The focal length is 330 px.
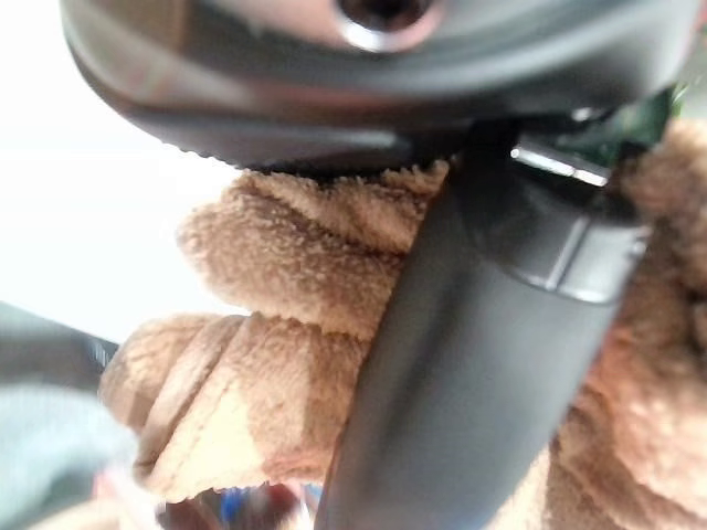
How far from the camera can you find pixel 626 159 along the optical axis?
0.065m

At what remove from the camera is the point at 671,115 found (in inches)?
2.39

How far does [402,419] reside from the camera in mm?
67

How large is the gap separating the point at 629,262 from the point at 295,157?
64 mm

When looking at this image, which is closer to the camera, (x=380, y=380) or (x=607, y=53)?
(x=607, y=53)

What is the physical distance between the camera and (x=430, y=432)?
0.066 m

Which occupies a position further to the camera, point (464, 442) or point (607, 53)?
point (464, 442)

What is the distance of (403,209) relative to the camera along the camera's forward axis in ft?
0.244

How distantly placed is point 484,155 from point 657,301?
0.047 meters

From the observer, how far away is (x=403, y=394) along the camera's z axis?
2.63 inches

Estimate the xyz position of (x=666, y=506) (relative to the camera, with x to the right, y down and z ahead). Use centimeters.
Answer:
(6.0, 4.6, 6.6)

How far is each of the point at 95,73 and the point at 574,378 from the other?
0.316 ft

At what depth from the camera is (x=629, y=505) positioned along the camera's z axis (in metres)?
0.075

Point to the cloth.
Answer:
[266,364]

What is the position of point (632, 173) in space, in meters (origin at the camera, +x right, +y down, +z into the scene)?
(0.053, -0.021, 0.067)

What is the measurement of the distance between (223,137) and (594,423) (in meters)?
0.102

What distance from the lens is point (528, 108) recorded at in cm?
5.2
